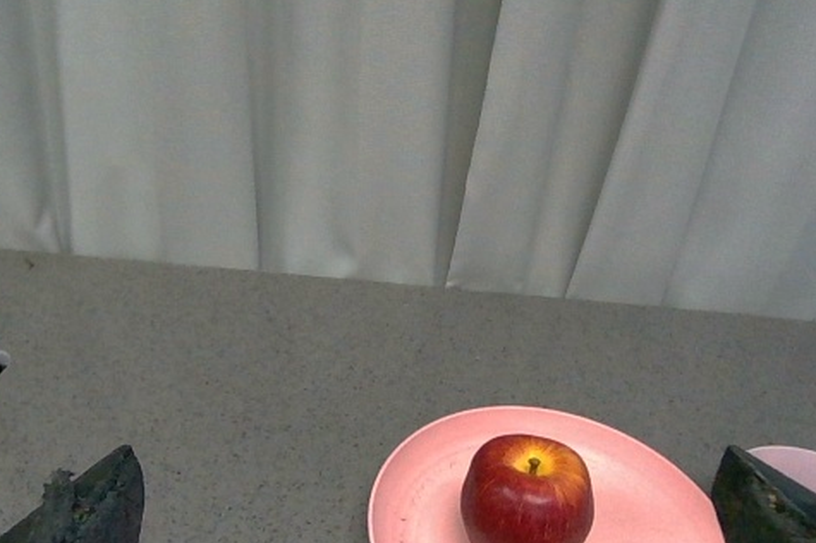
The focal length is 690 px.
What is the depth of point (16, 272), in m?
0.727
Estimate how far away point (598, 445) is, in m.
0.499
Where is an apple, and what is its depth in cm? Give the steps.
Pixel: (528, 506)
Edges: (463, 485), (590, 527)
Size in pixels = √((590 - 463)² + (527 - 485)²) = 134 px
Physical size ≈ 7.4 cm
Depth = focal length · physical size / size in pixels = 690 · 7.4 / 134 = 38.1 cm
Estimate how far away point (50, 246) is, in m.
0.773
